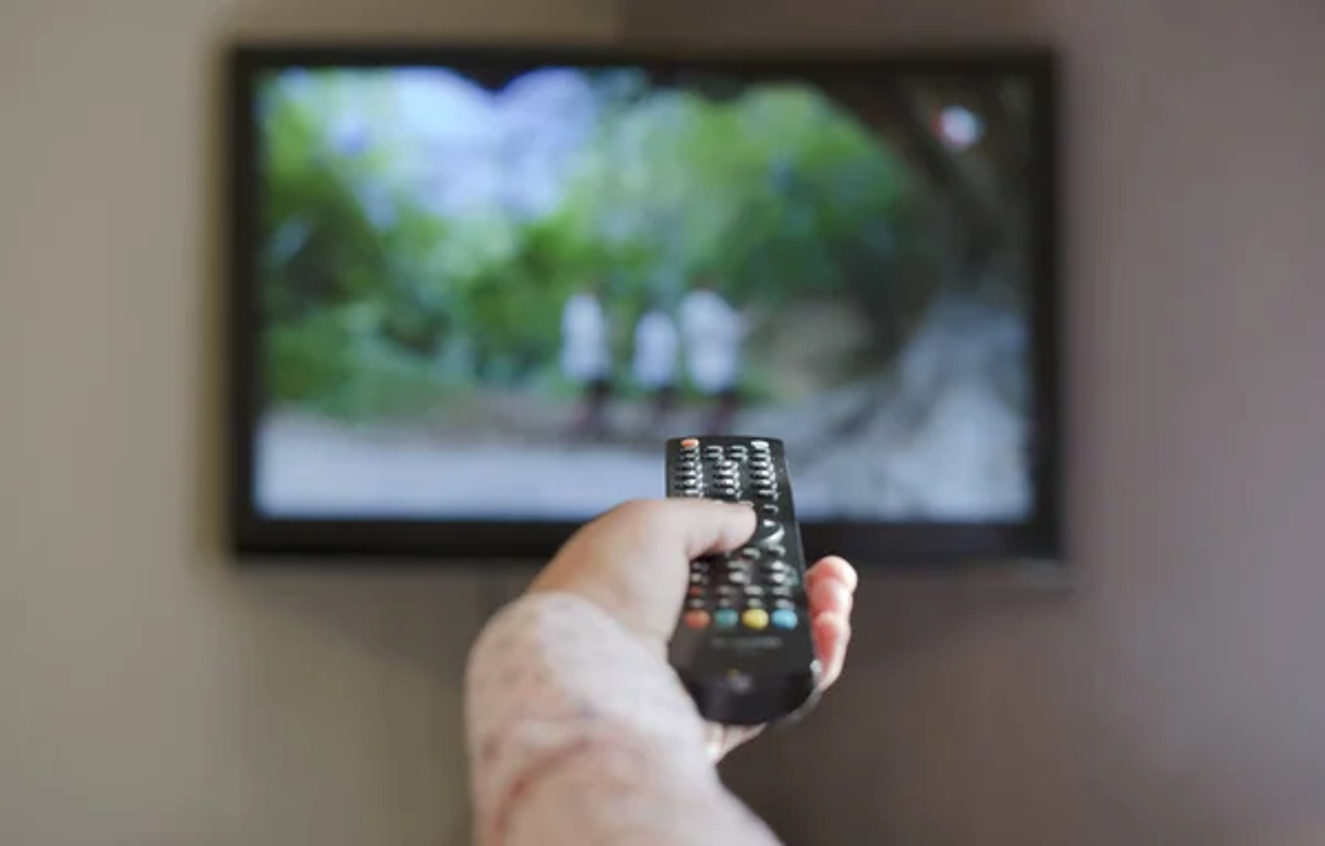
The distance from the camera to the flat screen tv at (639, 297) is 192cm.
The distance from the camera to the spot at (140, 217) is 199cm.
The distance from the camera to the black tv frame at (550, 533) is 191cm.
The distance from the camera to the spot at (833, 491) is 190cm.
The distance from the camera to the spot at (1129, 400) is 190cm.
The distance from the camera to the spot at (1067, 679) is 191cm.
